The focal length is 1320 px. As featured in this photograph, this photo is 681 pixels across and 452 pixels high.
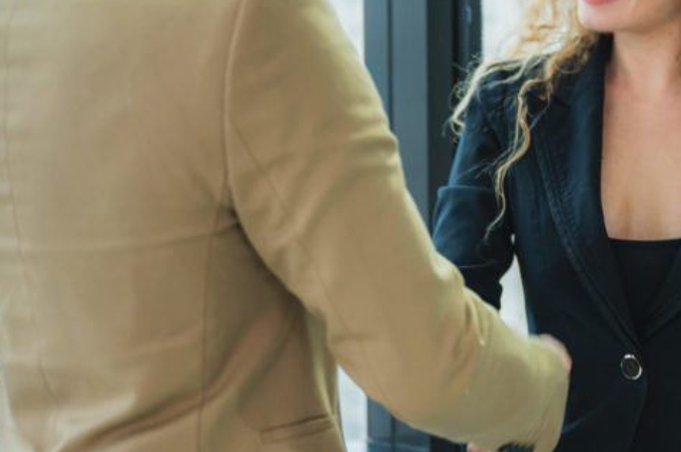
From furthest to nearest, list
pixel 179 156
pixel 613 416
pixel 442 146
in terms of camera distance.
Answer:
pixel 442 146
pixel 613 416
pixel 179 156

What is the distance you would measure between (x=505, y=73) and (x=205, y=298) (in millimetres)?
879

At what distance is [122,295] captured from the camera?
117cm

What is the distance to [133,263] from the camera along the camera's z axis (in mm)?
1162

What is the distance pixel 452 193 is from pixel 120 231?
2.54 feet

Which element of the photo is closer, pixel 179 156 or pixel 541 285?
pixel 179 156

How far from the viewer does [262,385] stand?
1.24m

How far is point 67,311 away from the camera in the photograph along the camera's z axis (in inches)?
47.1

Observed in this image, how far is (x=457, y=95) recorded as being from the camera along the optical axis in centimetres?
238

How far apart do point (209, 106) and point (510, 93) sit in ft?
2.76

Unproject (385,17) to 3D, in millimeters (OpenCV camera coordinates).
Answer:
(82, -385, 2426)

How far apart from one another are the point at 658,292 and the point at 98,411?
0.80 m

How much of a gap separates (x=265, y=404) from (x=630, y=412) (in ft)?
2.05

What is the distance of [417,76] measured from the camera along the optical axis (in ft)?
7.81

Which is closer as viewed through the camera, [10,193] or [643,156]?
[10,193]

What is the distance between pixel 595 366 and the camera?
5.61ft

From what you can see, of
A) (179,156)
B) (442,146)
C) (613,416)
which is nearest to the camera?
(179,156)

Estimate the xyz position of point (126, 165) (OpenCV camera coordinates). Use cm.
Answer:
(-18, -5, 114)

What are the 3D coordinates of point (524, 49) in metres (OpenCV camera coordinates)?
(0.28, -0.27, 1.99)

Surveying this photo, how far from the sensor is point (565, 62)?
1.90 meters

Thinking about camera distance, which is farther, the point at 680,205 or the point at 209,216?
the point at 680,205

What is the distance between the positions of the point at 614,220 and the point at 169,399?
788 millimetres

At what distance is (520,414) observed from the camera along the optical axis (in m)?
1.30
